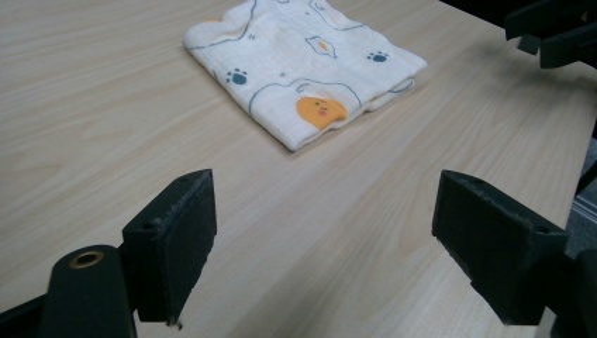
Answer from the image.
nearer to lens (point 334,48 / point 447,310) = Point 447,310
nearer to lens (the cloth located at 303,66 / point 114,103) = Point 114,103
nearer to lens (point 268,38 / point 190,100) = Point 190,100
nearer to lens (point 302,183 / point 249,117) = Point 302,183
distance point 447,310 to the cloth located at 303,66 = 186 mm
